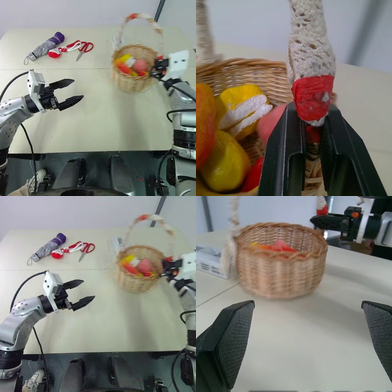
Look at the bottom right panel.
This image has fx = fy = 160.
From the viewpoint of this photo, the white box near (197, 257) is 387 mm away.
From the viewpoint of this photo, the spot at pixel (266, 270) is 261 mm away.
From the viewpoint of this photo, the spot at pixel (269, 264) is 254 mm away.
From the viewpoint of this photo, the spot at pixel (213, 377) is 60 mm away.
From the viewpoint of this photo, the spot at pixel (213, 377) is 60 mm away.
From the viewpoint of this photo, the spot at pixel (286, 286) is 286 mm away.
